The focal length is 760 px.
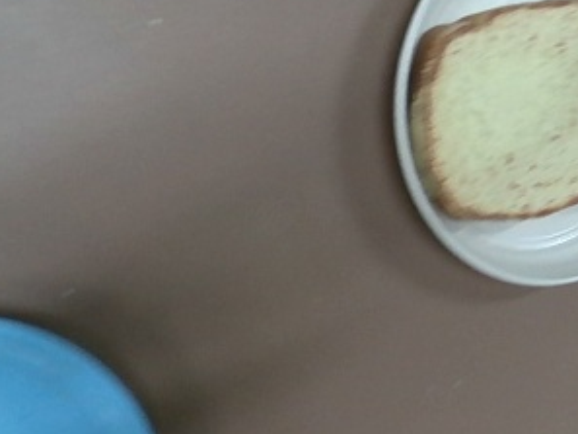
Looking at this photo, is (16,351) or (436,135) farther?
(436,135)

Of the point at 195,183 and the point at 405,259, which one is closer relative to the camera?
the point at 195,183

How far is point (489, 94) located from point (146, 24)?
17.6cm

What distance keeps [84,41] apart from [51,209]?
0.259 ft

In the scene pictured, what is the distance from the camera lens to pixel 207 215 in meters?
0.379

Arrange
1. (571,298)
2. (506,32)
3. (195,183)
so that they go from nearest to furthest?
(195,183), (506,32), (571,298)

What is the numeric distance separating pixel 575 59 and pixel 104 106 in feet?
0.803

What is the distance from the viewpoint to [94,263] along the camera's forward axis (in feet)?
1.190

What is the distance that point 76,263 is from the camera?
1.180 ft

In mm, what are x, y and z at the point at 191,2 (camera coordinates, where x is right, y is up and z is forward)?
(-47, 100, 364)

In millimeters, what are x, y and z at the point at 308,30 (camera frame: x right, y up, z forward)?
(9, 91, 384)

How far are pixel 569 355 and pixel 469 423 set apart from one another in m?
0.075

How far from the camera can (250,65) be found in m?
0.377

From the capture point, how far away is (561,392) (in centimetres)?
46.8

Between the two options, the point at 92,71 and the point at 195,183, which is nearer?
the point at 92,71

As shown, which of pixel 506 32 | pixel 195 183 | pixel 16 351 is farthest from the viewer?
pixel 506 32

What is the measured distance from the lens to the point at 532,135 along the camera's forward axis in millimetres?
410

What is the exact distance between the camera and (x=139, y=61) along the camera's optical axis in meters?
0.359

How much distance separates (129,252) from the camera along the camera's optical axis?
368mm

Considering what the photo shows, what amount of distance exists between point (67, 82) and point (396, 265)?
0.645ft

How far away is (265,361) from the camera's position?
1.311 ft

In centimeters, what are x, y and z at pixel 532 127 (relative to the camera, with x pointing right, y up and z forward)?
(12.6, 4.6, 41.0)

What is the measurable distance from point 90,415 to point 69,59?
170 mm
